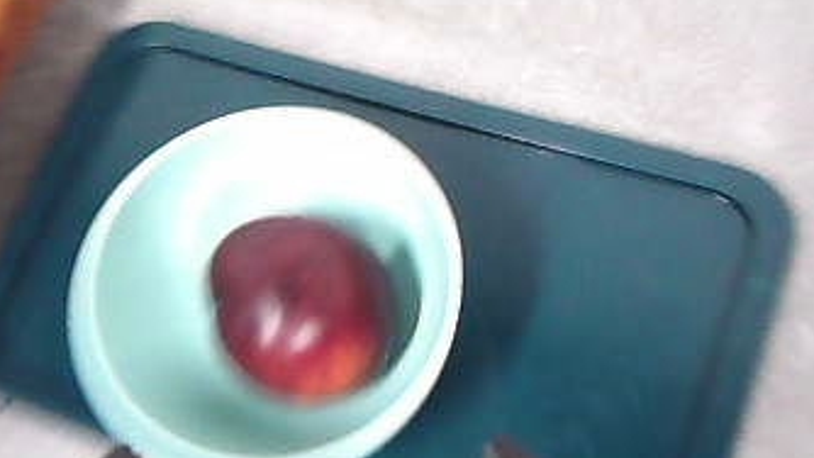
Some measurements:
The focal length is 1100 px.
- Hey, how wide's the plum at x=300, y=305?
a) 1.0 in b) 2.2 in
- b
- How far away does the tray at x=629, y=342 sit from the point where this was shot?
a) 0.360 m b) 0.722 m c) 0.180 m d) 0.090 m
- a
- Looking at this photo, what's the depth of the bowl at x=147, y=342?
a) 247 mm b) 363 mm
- b
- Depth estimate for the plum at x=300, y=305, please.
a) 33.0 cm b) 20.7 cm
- a
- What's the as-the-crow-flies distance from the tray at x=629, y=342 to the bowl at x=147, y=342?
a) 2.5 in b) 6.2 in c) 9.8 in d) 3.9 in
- b
